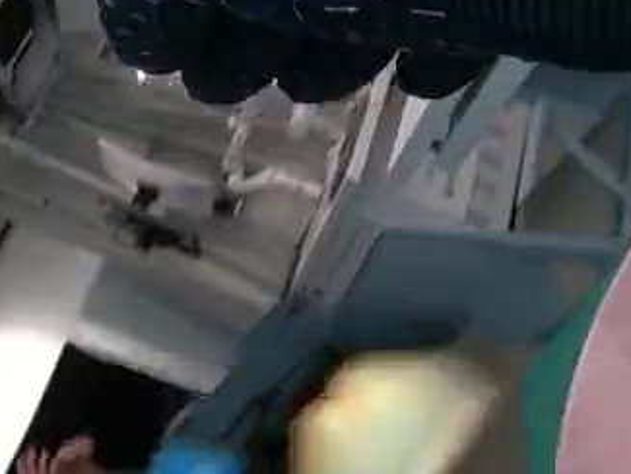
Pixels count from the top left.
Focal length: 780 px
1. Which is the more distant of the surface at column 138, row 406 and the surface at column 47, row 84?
the surface at column 47, row 84
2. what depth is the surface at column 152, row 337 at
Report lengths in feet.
13.7 ft
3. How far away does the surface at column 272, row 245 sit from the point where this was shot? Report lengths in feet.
14.2 ft
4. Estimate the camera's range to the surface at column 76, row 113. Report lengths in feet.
14.5 ft
